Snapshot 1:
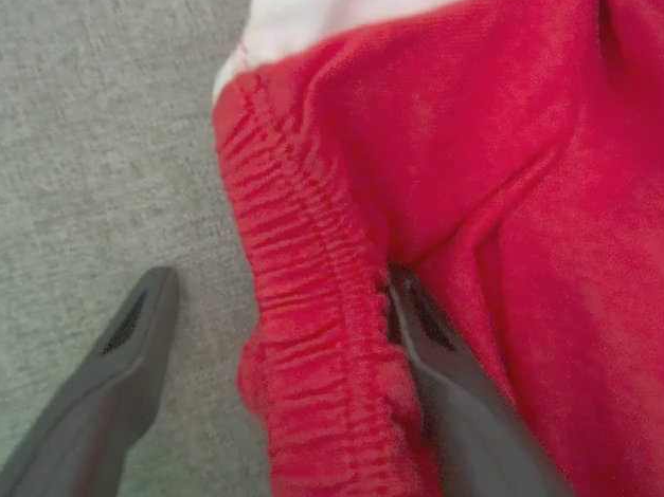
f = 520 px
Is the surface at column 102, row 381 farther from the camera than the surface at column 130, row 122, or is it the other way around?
The surface at column 130, row 122 is deeper.

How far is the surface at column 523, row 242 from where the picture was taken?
Approximately 10.8 centimetres.

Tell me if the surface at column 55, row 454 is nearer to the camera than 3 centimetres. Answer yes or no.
no

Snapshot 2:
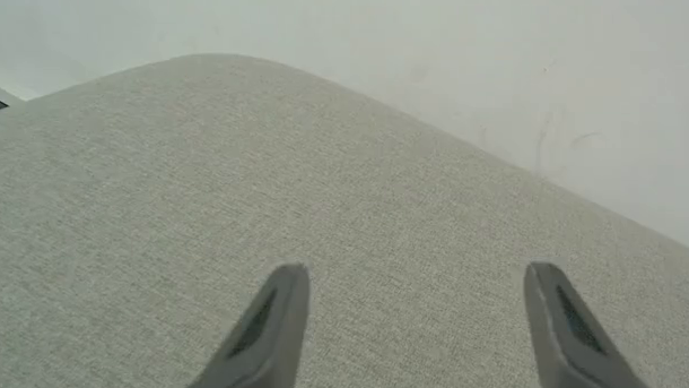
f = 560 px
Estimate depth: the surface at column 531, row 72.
The depth is 50.5 centimetres.

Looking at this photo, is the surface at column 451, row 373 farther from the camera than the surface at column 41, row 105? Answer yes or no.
no

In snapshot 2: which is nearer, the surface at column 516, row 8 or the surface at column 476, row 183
It looks like the surface at column 476, row 183 is nearer.

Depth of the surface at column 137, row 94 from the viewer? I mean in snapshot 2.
Somewhere near 38.6 centimetres.

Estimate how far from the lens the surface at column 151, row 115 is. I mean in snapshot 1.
10.7 centimetres from the camera.

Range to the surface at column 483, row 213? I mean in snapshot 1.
The camera is 10.9 centimetres from the surface at column 483, row 213.

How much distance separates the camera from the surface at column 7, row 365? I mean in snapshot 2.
About 20.0 centimetres from the camera.

